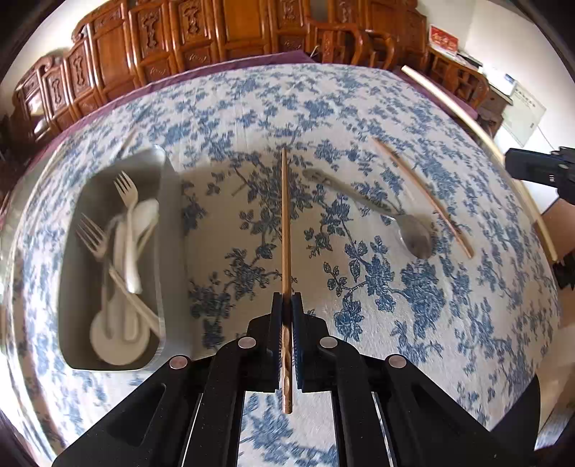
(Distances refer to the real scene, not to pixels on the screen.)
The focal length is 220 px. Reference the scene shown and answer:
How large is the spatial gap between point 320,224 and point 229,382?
0.543 ft

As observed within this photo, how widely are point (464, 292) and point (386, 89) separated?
1.516 ft

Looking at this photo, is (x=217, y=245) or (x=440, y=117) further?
(x=440, y=117)

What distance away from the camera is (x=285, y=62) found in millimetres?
713

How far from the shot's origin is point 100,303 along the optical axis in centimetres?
13.7

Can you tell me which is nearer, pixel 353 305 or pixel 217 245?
pixel 353 305

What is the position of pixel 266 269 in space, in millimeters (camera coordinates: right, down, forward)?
(-17, 21, 182)

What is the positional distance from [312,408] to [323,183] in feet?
0.69

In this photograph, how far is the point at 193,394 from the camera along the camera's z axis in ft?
0.20

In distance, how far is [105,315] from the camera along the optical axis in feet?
0.44

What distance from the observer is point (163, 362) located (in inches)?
4.25

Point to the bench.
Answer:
(245, 27)

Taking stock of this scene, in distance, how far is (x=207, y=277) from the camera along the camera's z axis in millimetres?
178

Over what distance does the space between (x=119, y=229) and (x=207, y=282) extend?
0.350 feet

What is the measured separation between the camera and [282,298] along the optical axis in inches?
4.50

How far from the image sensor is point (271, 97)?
0.33m

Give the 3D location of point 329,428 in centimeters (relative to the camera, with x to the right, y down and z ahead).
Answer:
(3.1, 13.8, 12.1)

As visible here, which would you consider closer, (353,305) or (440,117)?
(353,305)
